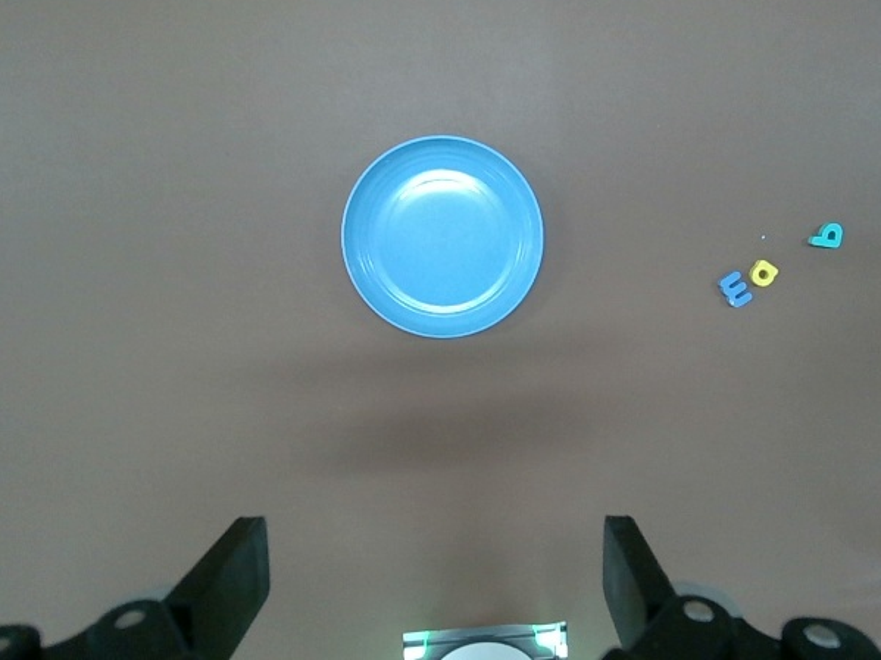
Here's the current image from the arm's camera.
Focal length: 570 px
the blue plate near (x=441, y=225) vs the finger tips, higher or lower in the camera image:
higher
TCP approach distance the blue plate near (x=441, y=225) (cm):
42
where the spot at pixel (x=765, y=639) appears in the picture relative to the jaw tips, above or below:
below
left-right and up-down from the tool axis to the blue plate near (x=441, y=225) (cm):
left 2, up 11
